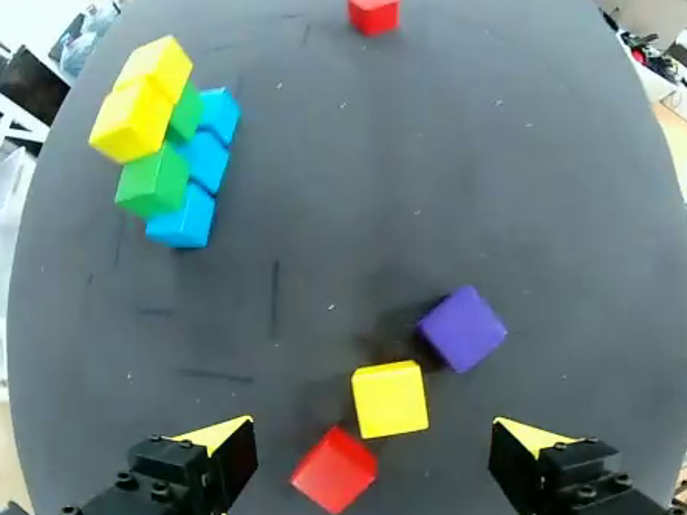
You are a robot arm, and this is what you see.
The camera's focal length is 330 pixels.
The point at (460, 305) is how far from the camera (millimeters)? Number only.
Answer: 139
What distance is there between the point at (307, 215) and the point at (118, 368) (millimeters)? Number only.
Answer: 171
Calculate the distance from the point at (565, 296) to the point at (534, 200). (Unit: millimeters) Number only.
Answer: 63
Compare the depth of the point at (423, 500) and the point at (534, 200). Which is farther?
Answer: point at (534, 200)
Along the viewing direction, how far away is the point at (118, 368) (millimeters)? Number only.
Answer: 181
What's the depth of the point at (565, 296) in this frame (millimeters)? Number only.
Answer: 161
